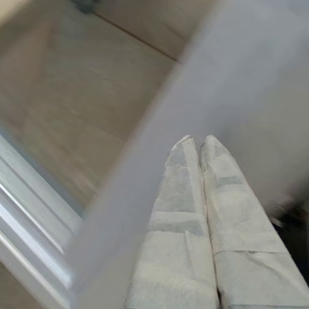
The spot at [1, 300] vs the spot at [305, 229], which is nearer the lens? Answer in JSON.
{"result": "spot at [305, 229]"}
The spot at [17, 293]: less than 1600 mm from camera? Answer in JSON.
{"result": true}
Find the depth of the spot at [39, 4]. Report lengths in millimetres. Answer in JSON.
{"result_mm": 602}
